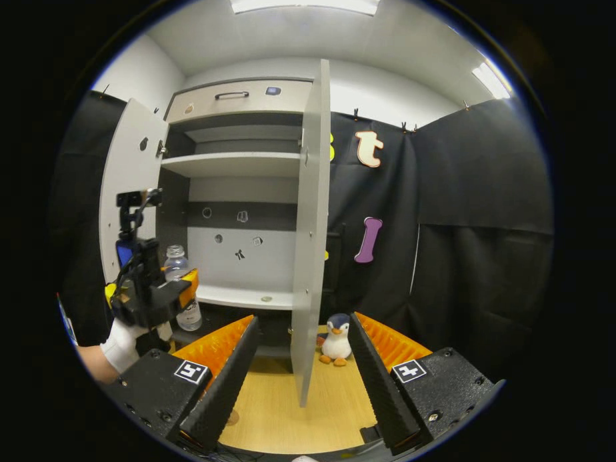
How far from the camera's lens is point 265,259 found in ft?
2.725

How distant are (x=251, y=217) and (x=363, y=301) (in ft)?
2.899

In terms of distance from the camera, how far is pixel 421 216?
110.7 cm

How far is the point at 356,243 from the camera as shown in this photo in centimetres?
111.7

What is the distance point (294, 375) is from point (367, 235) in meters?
0.890

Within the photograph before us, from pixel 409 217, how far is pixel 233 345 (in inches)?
49.09

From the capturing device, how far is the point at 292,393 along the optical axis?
1.387ft

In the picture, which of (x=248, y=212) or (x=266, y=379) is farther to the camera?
(x=248, y=212)

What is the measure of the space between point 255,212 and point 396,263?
89.6 cm

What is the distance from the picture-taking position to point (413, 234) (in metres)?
1.142

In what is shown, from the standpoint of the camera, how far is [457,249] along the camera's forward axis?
2.681 feet

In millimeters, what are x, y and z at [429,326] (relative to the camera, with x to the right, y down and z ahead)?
(774, 645, 937)

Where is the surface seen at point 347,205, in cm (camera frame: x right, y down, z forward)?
(21.3, -15.9, 108.6)

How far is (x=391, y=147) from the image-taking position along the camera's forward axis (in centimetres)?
107.5

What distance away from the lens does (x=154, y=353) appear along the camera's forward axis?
5.7cm

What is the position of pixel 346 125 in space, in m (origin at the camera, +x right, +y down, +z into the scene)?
(0.238, -0.737, 1.036)

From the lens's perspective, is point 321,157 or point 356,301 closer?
point 321,157

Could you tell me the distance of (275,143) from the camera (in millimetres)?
786

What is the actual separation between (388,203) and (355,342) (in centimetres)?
113.1

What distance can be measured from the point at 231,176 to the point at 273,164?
0.272 m

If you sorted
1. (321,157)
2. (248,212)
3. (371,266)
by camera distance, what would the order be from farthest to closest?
(371,266) > (248,212) > (321,157)

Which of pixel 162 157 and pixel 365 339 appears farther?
pixel 162 157

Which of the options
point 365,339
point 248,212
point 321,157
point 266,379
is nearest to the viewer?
point 365,339
